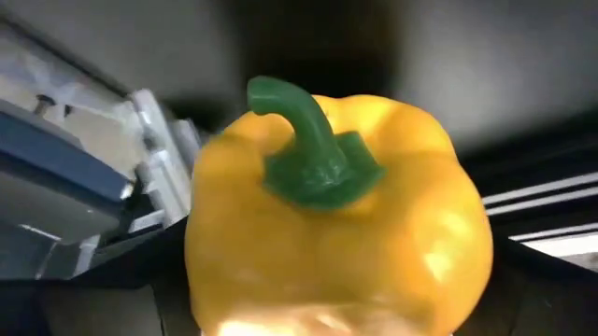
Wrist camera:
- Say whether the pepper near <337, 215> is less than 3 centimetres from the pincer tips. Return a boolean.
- False
